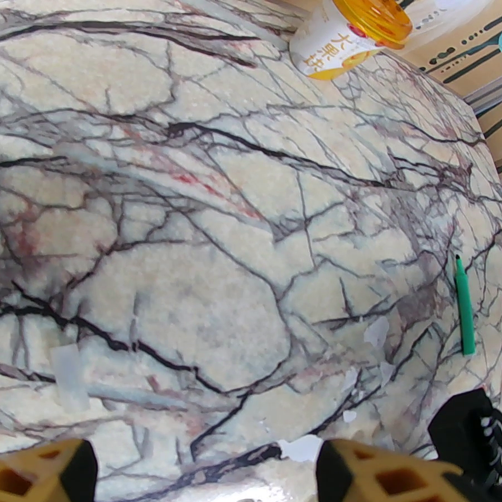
If the yellow lid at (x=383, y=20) is the target, is a leftward correction in the camera view the wrong move? yes
In which direction, left or right, would the yellow lid travel across the frame if it were taken away from the middle? right
